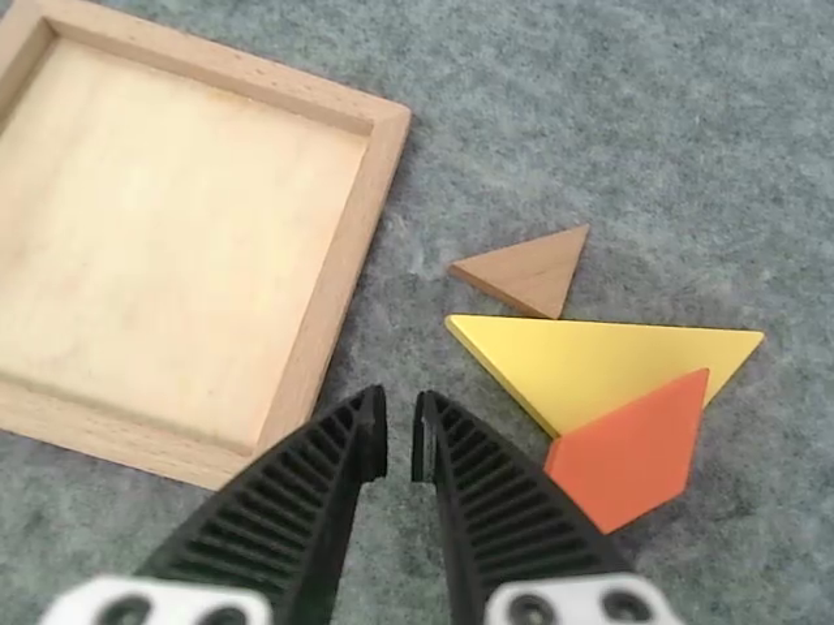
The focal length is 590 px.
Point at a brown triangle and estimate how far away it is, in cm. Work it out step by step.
Pixel: (528, 270)
Edge pixels: (518, 244), (539, 317)
Size in pixels = √((539 - 518)² + (317 - 244)²) = 76 px
Physical size ≈ 2.2 cm
Distance from the camera = focal length × physical size / size in pixels = 590 × 2.2 / 76 = 17.1 cm
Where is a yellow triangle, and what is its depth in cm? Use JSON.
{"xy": [587, 358], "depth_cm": 16.6}
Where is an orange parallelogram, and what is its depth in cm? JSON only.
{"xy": [632, 449], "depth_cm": 15.3}
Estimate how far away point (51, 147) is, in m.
0.168
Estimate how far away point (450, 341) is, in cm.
17.0
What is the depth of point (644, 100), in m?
0.209
